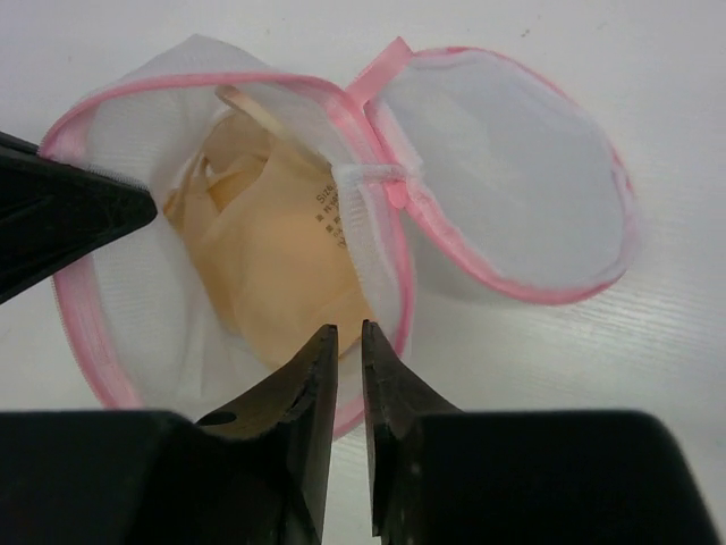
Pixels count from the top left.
Query: How far away from the viewer does the surface at (529, 187) sit? Round it. Answer in a sentence.
Result: The camera is separated from the surface at (529, 187) by 0.28 metres.
Query: Does the surface at (61, 33) sit beyond the 0.2 metres mark from the camera? (Y/N)
Result: Y
Query: How far back from the lens is the surface at (605, 234)? Round it. Answer in a sentence.
Result: The camera sees the surface at (605, 234) at a depth of 0.27 metres.
Query: Is it more than 0.5 metres from the camera to the surface at (25, 405)? (Y/N)
Result: N
Query: Which one is closer up, the surface at (317, 471) or the surface at (205, 57)? Answer in a sentence.
Result: In this photo, of the surface at (317, 471) and the surface at (205, 57), the one closer to the camera is the surface at (317, 471).
Query: Tell me the distance from the camera to the surface at (446, 45). Round it. Answer in a sentence.
Result: The surface at (446, 45) sits 0.30 metres from the camera.
Query: Say how far the surface at (446, 45) is from the surface at (25, 405). Round it. Answer in a sentence.
Result: The surface at (446, 45) and the surface at (25, 405) are 0.42 metres apart.
Query: If I drew a straight line from the surface at (205, 57) to the surface at (317, 471), how long would it be? Round it. Answer in a sentence.
Result: From the surface at (205, 57) to the surface at (317, 471) it is 0.16 metres.
